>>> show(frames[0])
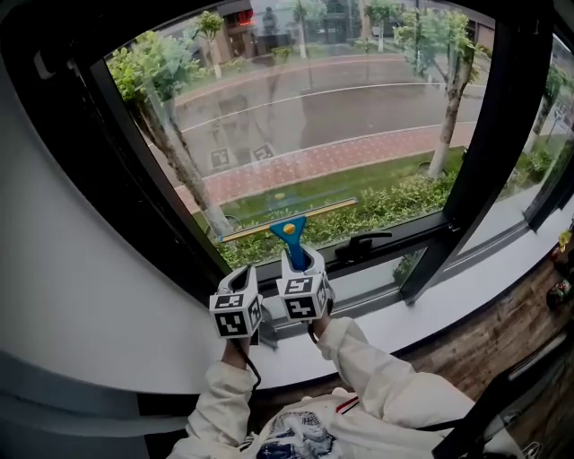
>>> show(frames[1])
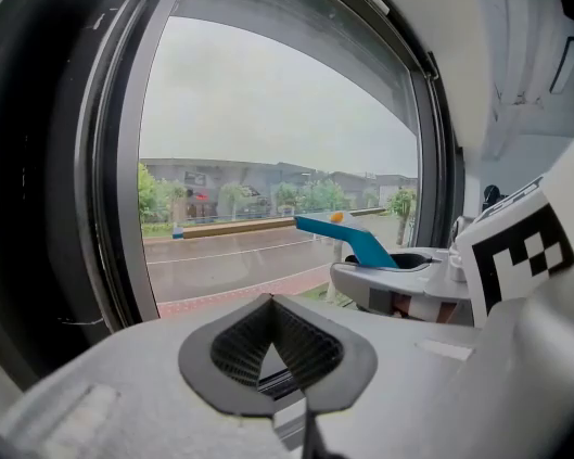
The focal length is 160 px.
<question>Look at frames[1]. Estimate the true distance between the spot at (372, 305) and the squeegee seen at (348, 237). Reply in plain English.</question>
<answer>roughly 6.7 cm</answer>
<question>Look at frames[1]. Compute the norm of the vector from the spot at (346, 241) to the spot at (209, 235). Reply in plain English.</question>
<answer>Close to 13.2 cm.</answer>
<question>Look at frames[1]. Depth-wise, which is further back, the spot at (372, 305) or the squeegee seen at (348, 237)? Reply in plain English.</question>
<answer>Probably the squeegee seen at (348, 237).</answer>
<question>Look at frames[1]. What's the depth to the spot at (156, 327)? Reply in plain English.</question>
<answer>The camera is 4.7 cm from the spot at (156, 327).</answer>
